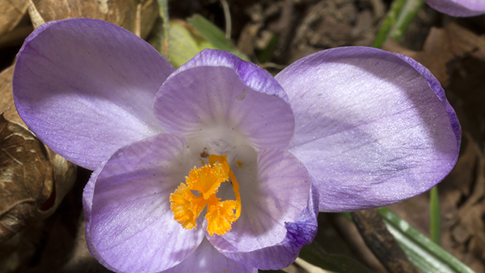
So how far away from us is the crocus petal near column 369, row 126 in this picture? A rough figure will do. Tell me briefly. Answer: The crocus petal near column 369, row 126 sits about 9 centimetres away.
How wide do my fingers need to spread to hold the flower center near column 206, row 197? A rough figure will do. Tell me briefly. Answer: I'd say 1 centimetre.
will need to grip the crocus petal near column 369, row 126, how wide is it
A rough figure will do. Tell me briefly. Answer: roughly 2 centimetres
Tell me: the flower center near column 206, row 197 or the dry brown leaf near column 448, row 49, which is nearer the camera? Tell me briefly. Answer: Pretty sure it's the flower center.
